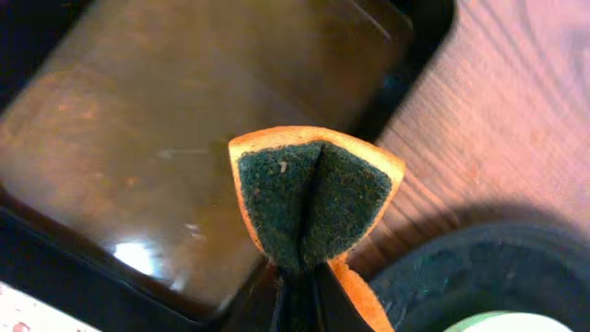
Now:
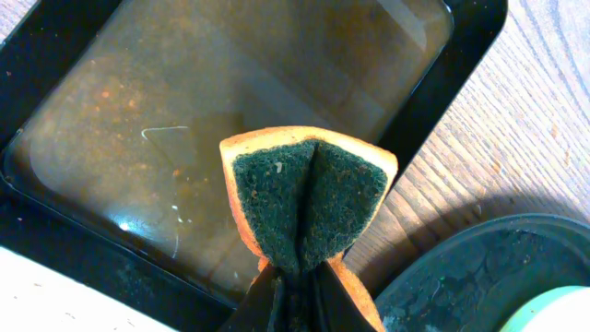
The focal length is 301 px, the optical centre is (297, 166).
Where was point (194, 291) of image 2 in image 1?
[148, 298]
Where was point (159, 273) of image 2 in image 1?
[113, 278]
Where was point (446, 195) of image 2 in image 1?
[418, 203]
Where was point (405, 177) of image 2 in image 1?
hidden
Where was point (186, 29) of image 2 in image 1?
[142, 40]
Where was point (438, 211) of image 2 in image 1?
[409, 220]
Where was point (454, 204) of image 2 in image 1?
[427, 213]
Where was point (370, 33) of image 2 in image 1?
[327, 40]
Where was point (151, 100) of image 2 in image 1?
[107, 108]
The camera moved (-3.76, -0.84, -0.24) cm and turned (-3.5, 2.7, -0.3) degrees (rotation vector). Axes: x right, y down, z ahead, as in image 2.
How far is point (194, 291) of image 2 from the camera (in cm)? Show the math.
Match in image 1: (148, 298)
Lens distortion: small
Without the rotation = (148, 298) rotated by (3.5, -2.7, 0.3) degrees = (133, 279)
Parallax in x = 133 − 194 = -61 px
Pixels from centre = 133 − 297 = -164 px
Depth = (focal length × move right − pixels from centre × move ahead) / parallax = (301 × (-3.76) − (-164) × (-0.24)) / (-61) = (-1131.76 − 39.36) / (-61) = -1171.12 / (-61) = 19.2 cm
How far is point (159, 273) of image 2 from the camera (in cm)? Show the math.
Match in image 1: (113, 278)
Lens distortion: small
Without the rotation = (113, 278) rotated by (3.5, -2.7, 0.3) degrees = (96, 260)
Parallax in x = 96 − 159 = -63 px
Pixels from centre = 96 − 297 = -201 px
Depth = (focal length × move right − pixels from centre × move ahead) / parallax = (301 × (-3.76) − (-201) × (-0.24)) / (-63) = (-1131.76 − 48.24) / (-63) = -1180 / (-63) = 18.7 cm
